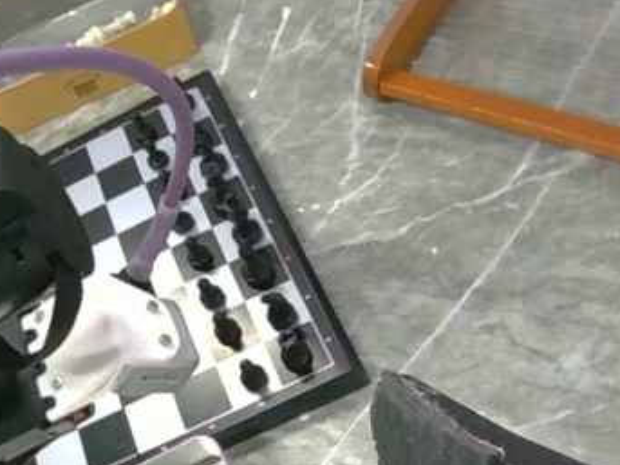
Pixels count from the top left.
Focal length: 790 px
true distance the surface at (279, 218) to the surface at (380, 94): 11.5 centimetres
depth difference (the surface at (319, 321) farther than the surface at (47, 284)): 18.7 centimetres
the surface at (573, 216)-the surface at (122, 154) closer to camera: the surface at (573, 216)
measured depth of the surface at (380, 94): 56.1 centimetres
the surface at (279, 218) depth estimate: 52.0 centimetres
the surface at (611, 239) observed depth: 48.7 centimetres
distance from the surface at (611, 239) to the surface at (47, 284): 33.5 centimetres
